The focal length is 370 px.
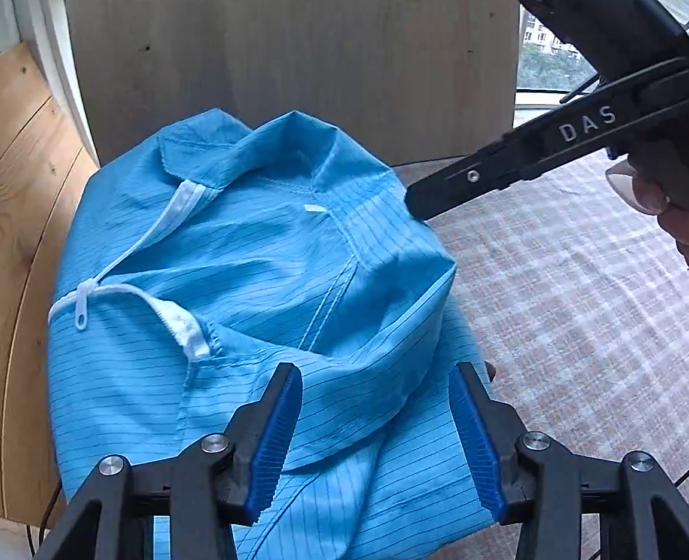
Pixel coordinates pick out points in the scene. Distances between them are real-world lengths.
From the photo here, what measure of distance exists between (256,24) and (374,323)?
35.5cm

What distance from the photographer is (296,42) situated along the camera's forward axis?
0.36 metres

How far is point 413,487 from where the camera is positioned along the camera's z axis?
144mm

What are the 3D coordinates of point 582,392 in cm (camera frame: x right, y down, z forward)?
(19.9, 9.8, 25.4)

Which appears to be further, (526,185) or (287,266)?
(526,185)

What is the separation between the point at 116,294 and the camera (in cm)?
19.8

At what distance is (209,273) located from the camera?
0.21 metres

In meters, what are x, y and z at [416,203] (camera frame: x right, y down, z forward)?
(0.036, -0.039, 0.183)

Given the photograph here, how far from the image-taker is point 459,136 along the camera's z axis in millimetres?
482

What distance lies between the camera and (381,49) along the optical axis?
1.242 ft

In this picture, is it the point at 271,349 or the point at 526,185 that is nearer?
the point at 271,349

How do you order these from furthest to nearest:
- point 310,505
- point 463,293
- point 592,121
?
point 463,293 → point 310,505 → point 592,121

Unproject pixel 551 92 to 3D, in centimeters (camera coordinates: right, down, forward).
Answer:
(42.8, -39.5, 61.1)

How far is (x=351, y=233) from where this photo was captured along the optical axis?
0.21 metres

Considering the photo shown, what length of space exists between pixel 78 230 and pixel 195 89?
0.22m

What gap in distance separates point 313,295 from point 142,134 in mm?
360

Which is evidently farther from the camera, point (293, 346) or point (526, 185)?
point (526, 185)

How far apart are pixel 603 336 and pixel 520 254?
12.4 cm

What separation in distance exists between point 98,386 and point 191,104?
1.129 ft

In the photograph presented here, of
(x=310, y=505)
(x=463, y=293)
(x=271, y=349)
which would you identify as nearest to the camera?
(x=310, y=505)

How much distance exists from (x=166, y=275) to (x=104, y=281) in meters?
0.05

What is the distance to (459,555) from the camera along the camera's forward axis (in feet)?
0.64

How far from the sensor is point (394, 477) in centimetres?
14.9
